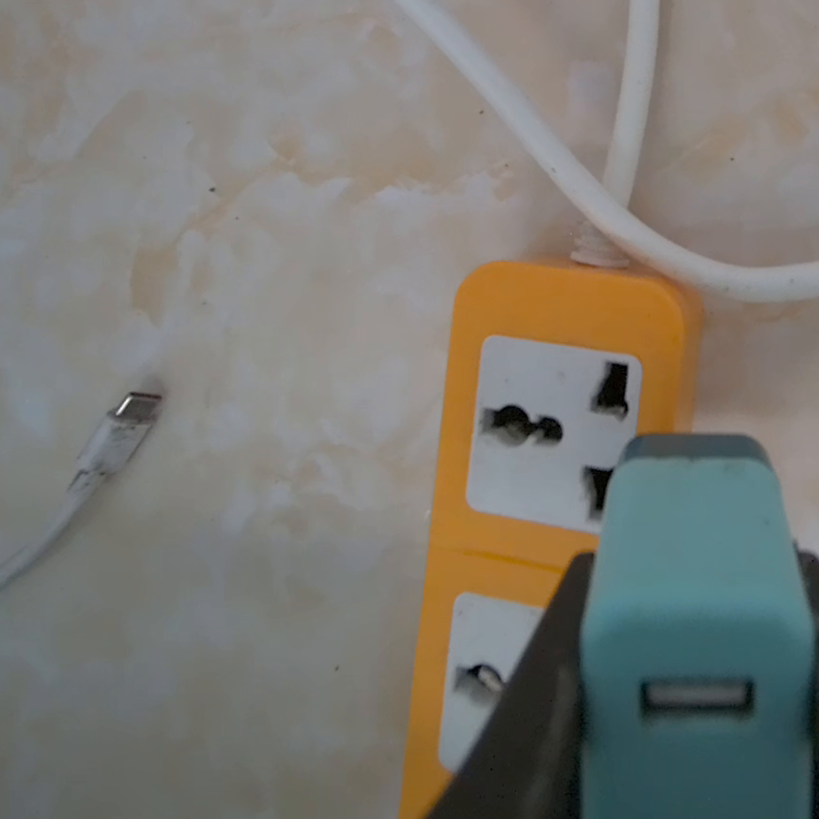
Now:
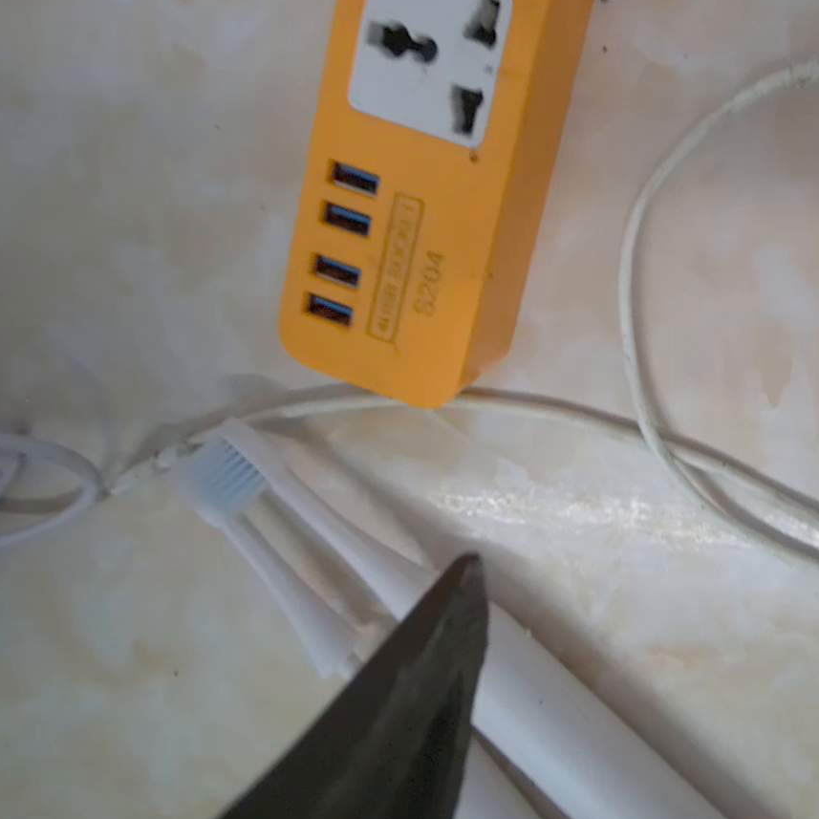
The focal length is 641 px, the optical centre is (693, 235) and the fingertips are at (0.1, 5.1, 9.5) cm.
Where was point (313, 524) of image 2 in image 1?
out of view
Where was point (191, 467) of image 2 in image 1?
out of view
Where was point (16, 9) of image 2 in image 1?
[118, 548]
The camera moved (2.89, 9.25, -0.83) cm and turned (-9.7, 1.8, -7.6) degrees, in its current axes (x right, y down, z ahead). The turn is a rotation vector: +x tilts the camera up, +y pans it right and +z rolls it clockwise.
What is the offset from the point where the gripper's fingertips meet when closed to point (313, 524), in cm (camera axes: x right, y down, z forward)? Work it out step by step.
In image 1: out of view, so can't triangulate
Depth: about 18.6 cm
Right of the camera: about -11.0 cm
Down from the camera: about 7.8 cm
Offset = (right, down, depth) - fingertips = (-11.0, 7.8, 18.6) - (0.1, 5.1, 9.5) = (-11.1, 2.7, 9.1) cm
Between the fingers? no
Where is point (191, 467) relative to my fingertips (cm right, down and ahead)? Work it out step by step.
In image 1: out of view, so can't triangulate
Depth: about 18.2 cm
Right of the camera: about -14.2 cm
Down from the camera: about 6.2 cm
Offset = (right, down, depth) - fingertips = (-14.2, 6.2, 18.2) - (0.1, 5.1, 9.5) = (-14.3, 1.1, 8.7) cm
Between the fingers? no
